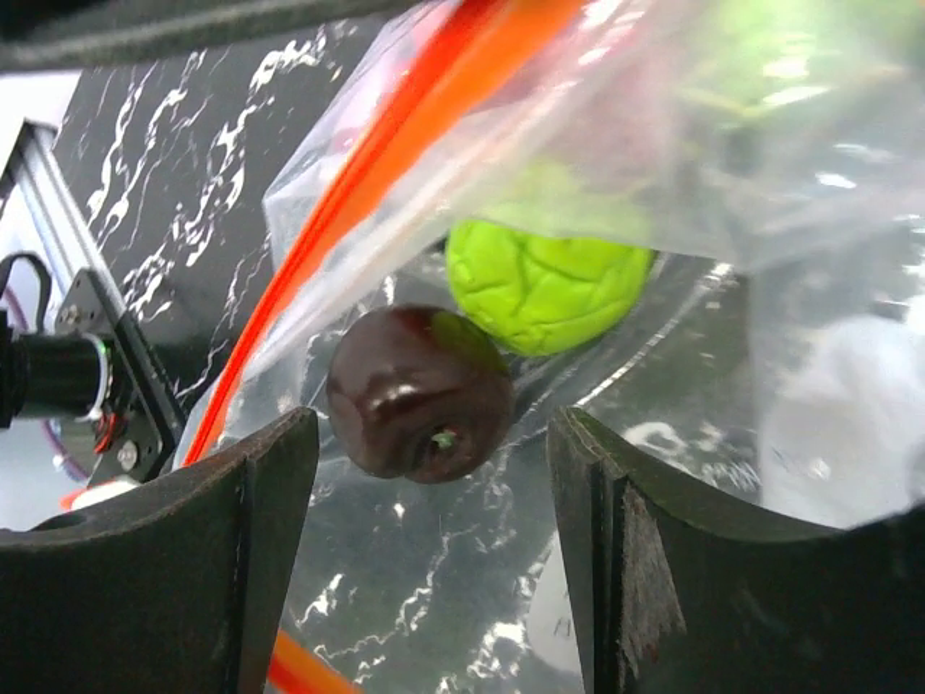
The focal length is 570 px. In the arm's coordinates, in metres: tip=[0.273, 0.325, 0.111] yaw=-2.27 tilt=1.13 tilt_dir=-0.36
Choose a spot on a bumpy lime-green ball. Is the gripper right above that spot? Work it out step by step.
Bumpy lime-green ball: pixel (538, 292)
Going straight down, the gripper lands at: (572, 421)
Gap right in the image: about 0.012 m (measured in the arm's xy plane; from this camera angle, the point appears left of the landing spot)
Gap up in the image: about 0.040 m
Image right, in the arm's axes = (cos(yaw), sin(yaw)) = (cos(-2.27), sin(-2.27)) = (-0.644, -0.765)
Image up, in the arm's axes = (-sin(yaw), cos(yaw)) = (0.765, -0.644)
Move = gap right * image right + gap up * image up = 0.012 * (-0.644, -0.765) + 0.040 * (0.765, -0.644) = (0.023, -0.035) m
New position = tip + move = (0.273, 0.325) + (0.023, -0.035) = (0.296, 0.290) m
Distance to move = sqrt(0.023^2 + (-0.035)^2) = 0.042 m
Lined up (within 0.02 m)? 0.042 >= 0.02, so no
